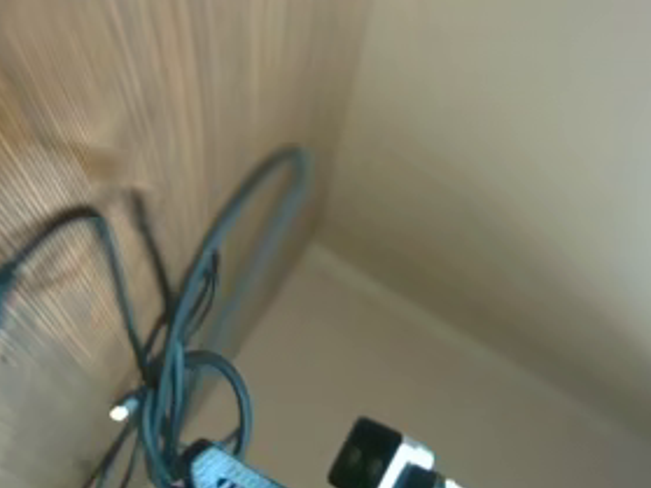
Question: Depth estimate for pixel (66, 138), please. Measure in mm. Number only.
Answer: 306

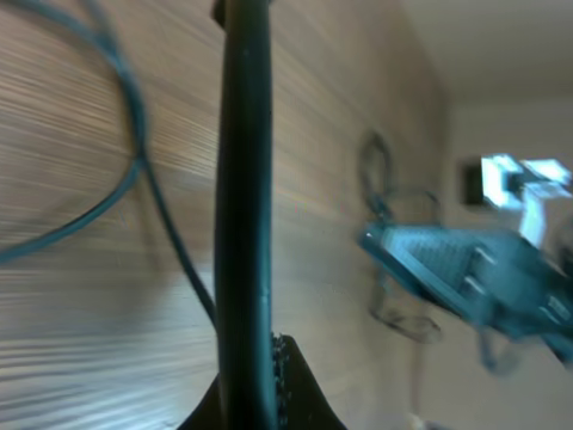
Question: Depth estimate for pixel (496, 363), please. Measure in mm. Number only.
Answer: 881

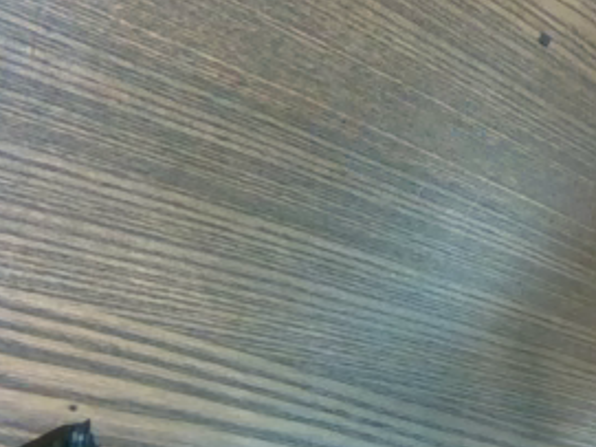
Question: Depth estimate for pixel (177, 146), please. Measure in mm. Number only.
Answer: 185

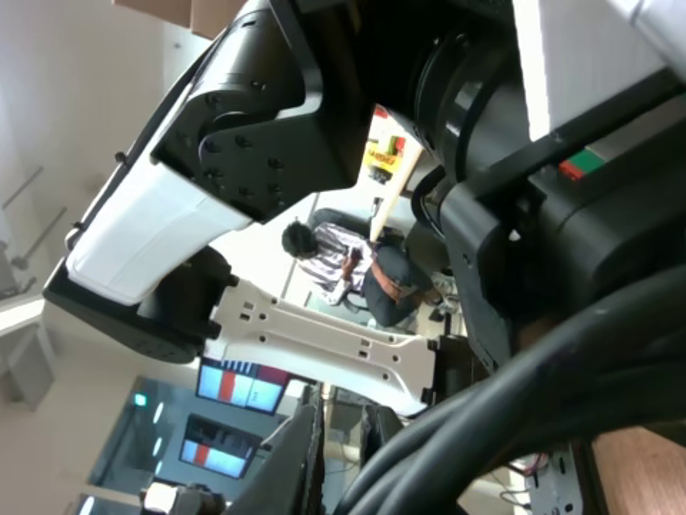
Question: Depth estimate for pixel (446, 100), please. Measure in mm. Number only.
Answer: 122

